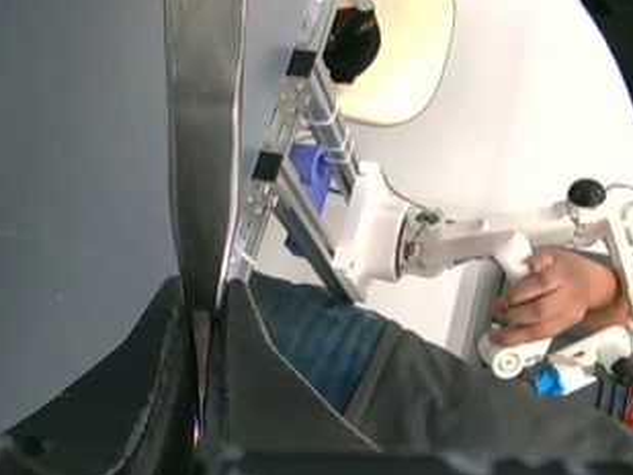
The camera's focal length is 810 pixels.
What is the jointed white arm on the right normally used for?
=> It is normally used to move or control things, as a robot arm or a controller for one.
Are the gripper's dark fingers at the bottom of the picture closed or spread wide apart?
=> They are closed together around the metal object.
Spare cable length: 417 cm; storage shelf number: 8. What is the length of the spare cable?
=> The spare cable is 417 cm long.
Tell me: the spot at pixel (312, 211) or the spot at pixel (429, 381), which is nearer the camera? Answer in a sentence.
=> The spot at pixel (312, 211) sits closer.
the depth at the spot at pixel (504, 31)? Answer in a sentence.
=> Its depth is about 2.272 metres.
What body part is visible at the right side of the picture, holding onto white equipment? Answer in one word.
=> Hand
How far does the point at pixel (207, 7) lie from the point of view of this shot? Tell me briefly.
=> 0.104 metres or so.
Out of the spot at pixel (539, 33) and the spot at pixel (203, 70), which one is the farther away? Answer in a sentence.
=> It would be the spot at pixel (539, 33).
